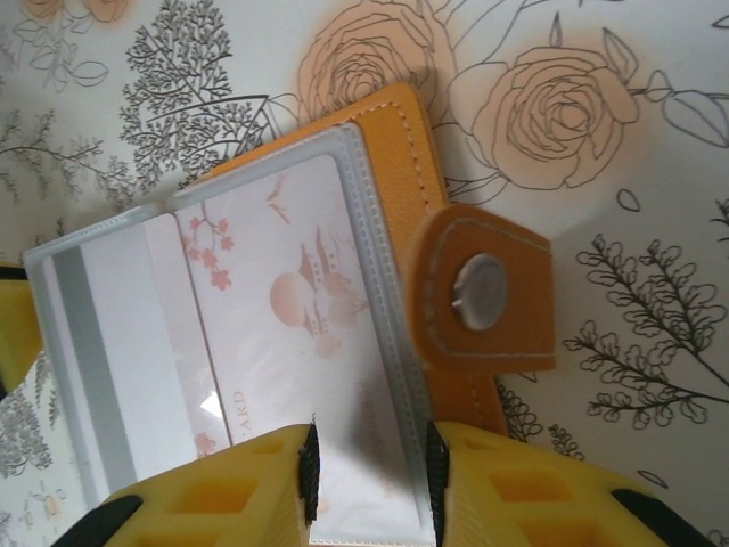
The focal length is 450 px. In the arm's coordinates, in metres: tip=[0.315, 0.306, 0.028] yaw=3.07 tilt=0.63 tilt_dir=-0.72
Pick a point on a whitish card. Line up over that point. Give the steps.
Whitish card: at (285, 296)
Spot straight below the gripper: (401, 420)
Gap right in the picture ≈ -0.033 m
Gap up in the picture ≈ 0.028 m
Picture right, in the arm's axes = (cos(yaw), sin(yaw)) = (cos(3.07), sin(3.07)) = (-0.997, 0.072)
Picture up, in the arm's axes = (-sin(yaw), cos(yaw)) = (-0.072, -0.997)
Move = gap right × picture right + gap up × picture up = -0.033 × (-0.997, 0.072) + 0.028 × (-0.072, -0.997) = (0.031, -0.030) m
Goal = tip + move = (0.315, 0.306) + (0.031, -0.030) = (0.346, 0.276) m
Length of the move = √(0.031² + (-0.030)²) = 0.043 m
Lined up already (within 0.02 m)? 0.043 ≥ 0.02, so no
